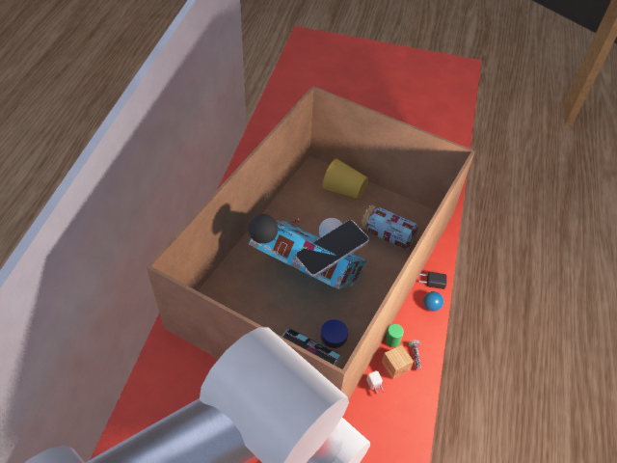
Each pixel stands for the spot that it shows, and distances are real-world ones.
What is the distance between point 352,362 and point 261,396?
0.432 m

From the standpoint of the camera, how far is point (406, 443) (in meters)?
1.143

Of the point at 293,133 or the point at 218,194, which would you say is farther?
the point at 293,133

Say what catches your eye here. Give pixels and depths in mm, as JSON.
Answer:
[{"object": "charger", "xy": [374, 381], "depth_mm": 1187}, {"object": "cylinder", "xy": [334, 334], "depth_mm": 1251}]

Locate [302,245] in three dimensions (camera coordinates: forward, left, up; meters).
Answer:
(1.230, 0.013, -0.028)

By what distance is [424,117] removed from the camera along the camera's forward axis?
67.28 inches

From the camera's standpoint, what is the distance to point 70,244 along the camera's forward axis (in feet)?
4.050

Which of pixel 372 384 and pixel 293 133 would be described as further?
pixel 293 133

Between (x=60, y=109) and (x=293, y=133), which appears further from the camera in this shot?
(x=60, y=109)

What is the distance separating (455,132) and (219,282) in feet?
2.556

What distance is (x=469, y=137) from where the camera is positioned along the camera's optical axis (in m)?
1.665

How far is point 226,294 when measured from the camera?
1324 millimetres

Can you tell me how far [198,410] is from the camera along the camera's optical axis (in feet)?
2.078

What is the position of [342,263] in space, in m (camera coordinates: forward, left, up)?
(1.205, -0.067, -0.063)

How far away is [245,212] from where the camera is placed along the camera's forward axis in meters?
1.376

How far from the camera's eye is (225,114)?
6.749 feet

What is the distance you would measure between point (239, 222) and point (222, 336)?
0.316 m

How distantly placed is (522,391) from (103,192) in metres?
1.388
